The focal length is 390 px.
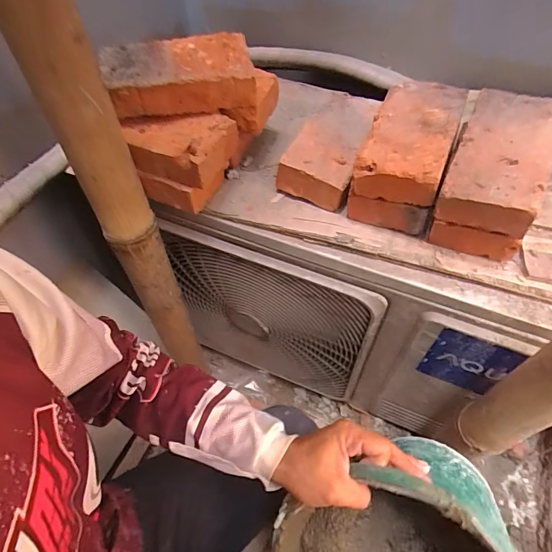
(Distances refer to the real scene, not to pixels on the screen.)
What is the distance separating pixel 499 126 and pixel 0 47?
0.63 meters

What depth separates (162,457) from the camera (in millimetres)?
586

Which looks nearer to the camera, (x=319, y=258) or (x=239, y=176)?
(x=319, y=258)

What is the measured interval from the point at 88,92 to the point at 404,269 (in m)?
0.41

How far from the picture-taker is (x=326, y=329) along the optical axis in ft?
2.17

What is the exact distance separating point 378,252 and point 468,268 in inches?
4.31

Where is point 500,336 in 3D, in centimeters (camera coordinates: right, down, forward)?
(28.0, 7.5, 48.7)

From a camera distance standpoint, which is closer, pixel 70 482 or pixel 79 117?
pixel 70 482

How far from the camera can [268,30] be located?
0.81m

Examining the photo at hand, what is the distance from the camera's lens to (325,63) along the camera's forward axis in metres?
0.72

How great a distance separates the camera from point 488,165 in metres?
0.44

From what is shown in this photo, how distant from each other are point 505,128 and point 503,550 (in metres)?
0.43

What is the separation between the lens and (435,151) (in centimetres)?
44.7

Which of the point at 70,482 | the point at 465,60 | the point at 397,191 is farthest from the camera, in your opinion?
the point at 465,60

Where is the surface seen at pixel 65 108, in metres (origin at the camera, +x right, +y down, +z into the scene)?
(-0.206, -0.164, 0.383)

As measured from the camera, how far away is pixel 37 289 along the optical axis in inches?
12.79

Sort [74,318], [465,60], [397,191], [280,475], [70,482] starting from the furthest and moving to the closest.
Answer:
[465,60], [397,191], [280,475], [74,318], [70,482]

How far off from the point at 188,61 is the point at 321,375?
2.013ft

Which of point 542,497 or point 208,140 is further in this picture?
point 542,497

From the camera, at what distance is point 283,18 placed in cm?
74.5

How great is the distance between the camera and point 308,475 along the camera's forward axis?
36.7 cm

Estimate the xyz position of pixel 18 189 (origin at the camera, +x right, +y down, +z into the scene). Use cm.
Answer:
(-36.6, -12.3, 55.6)

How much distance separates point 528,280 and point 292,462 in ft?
1.14
